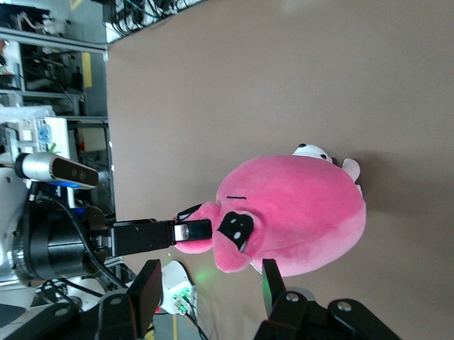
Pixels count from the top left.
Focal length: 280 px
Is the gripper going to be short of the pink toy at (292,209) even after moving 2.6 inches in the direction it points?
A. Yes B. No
A. Yes
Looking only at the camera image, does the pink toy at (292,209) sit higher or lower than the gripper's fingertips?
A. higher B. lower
A. higher
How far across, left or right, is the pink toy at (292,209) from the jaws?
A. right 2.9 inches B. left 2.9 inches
A. right 2.9 inches
